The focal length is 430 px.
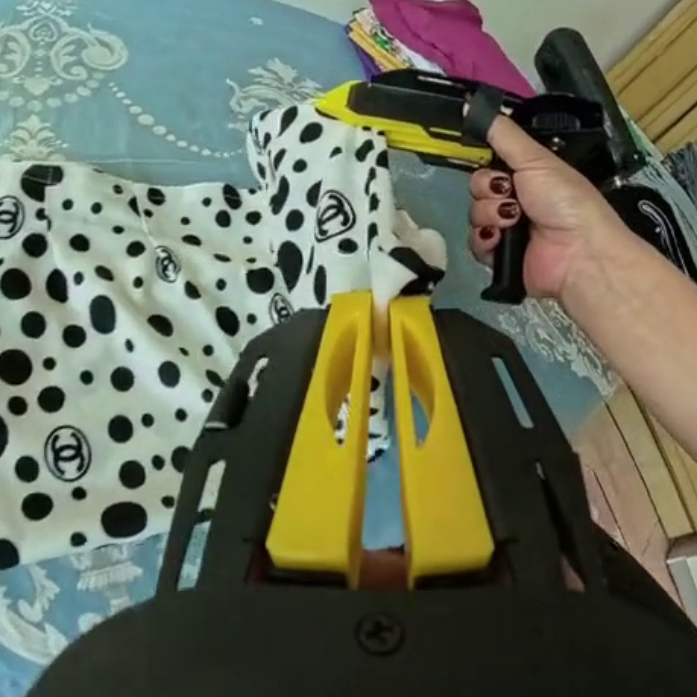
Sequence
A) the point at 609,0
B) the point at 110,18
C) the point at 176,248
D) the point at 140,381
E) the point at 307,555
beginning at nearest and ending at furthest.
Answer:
the point at 307,555 → the point at 140,381 → the point at 176,248 → the point at 110,18 → the point at 609,0

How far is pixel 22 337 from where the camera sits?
0.917 feet

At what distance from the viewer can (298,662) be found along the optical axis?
4.8 centimetres

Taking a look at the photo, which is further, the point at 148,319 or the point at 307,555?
the point at 148,319

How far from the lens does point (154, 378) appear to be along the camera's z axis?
12.84 inches

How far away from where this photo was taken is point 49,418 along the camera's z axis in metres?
0.269

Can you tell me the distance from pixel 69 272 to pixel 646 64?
2.022 m

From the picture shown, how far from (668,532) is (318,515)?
2371 mm

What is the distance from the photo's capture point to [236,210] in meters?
0.453

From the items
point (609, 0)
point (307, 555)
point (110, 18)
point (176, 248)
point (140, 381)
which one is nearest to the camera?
point (307, 555)

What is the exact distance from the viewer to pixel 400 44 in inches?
27.52

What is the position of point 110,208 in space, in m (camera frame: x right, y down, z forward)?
(-0.229, -0.127, 0.357)

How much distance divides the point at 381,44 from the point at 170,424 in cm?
80.6

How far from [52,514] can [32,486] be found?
2.4 centimetres

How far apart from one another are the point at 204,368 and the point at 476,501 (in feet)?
1.021

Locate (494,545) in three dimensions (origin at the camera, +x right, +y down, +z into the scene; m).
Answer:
(0.024, 0.034, 0.065)

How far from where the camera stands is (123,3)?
1.700 ft

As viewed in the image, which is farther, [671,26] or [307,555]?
[671,26]

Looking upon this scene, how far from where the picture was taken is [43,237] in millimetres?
313

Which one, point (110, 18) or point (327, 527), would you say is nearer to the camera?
point (327, 527)

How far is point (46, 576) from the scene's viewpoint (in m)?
0.224

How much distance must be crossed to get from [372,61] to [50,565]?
95.9cm

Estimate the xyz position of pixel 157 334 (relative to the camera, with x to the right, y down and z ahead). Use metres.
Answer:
(-0.158, -0.009, 0.332)
